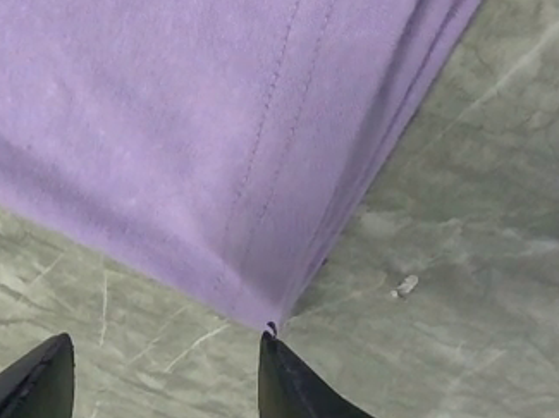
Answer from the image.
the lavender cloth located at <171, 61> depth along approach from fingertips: 4.9 centimetres.
